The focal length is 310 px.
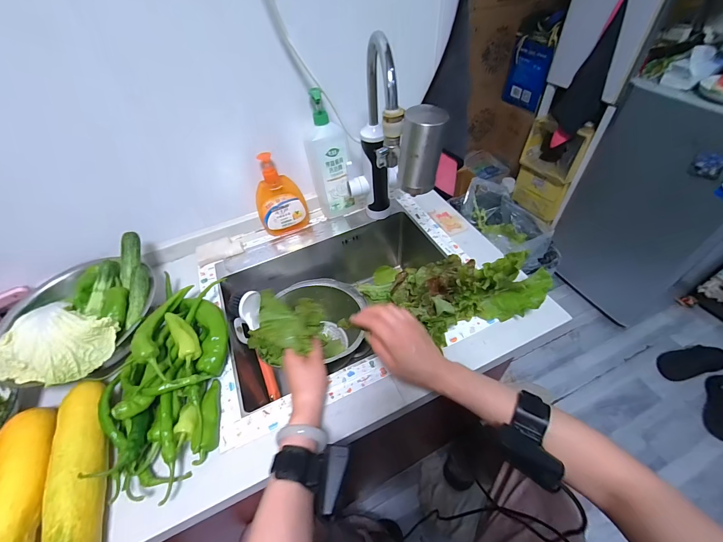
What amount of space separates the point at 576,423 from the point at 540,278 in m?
0.23

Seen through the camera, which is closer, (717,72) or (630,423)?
(717,72)

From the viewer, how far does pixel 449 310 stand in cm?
49.0

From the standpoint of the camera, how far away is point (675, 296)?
131.8cm

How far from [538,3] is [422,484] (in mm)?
1778

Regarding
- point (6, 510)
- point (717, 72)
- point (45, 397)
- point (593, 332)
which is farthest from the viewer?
point (593, 332)

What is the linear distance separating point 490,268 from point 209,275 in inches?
22.23

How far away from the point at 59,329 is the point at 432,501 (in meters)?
1.08

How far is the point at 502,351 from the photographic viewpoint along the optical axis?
0.54 metres

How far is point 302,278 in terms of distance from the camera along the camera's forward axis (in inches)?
30.60

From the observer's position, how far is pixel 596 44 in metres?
0.94

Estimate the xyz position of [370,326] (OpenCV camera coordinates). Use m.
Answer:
(0.013, 0.077, 0.432)

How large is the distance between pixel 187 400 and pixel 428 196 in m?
0.65

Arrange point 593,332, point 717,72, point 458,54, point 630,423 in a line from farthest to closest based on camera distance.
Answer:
point 593,332 > point 630,423 > point 717,72 > point 458,54

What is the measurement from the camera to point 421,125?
0.39 meters

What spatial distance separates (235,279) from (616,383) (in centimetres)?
146.1

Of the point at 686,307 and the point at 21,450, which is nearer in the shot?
the point at 21,450

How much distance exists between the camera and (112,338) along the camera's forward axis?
19.38 inches

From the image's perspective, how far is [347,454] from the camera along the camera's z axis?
0.38 meters

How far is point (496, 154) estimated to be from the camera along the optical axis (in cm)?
154.2

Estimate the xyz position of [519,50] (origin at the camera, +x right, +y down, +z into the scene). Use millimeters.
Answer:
(626, -871, 1233)

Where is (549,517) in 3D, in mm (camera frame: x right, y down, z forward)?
(316, 415, 524)

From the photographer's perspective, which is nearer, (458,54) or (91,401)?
(91,401)
